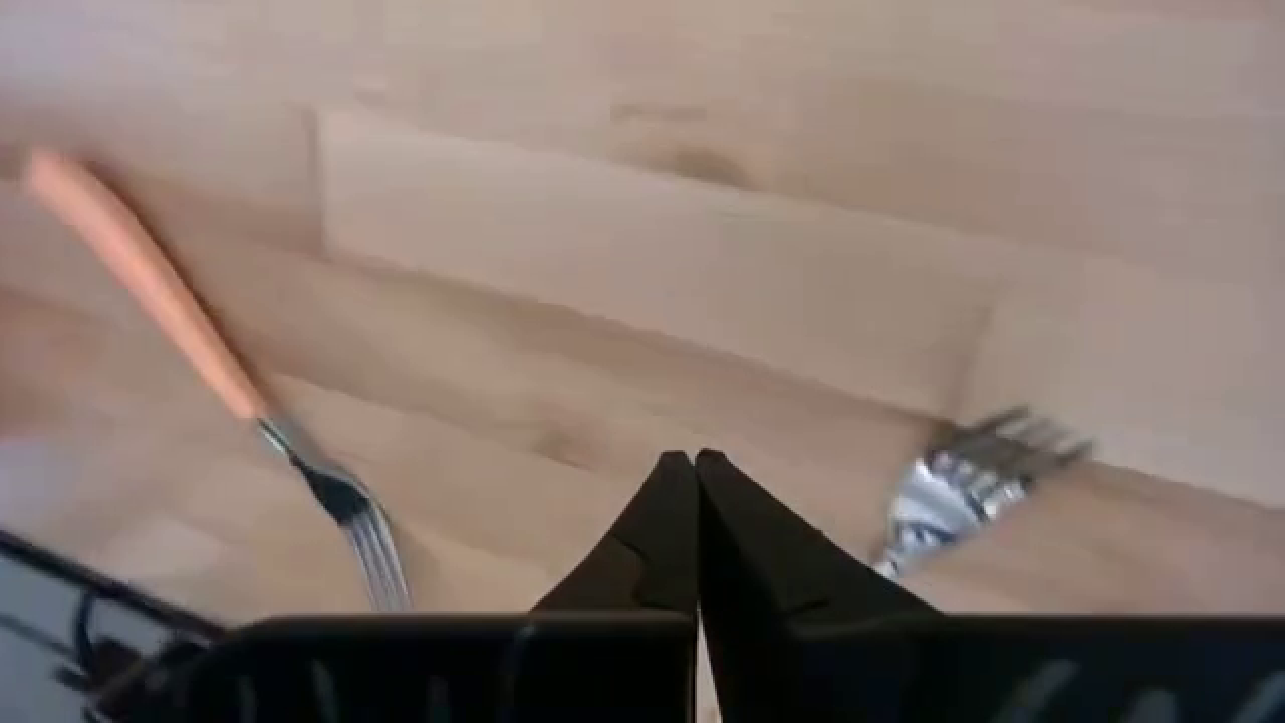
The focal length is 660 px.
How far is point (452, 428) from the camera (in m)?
0.214
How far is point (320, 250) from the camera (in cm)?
20.5
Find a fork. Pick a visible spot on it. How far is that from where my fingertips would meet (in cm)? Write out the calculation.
Where the fingertips would meet: at (700, 476), depth ≈ 10.9 cm
Fork: at (974, 474), depth ≈ 16.2 cm
Forward = object depth − fingertip depth = 16.2 − 10.9 = 5.3 cm
Right of the fingertips ≈ 7.4 cm
Down from the fingertips ≈ 0.9 cm
Total distance = √(forward² + right² + down²) = √(5.3² + 7.4² + 0.9²) = 9.1 cm
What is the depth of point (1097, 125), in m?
0.128
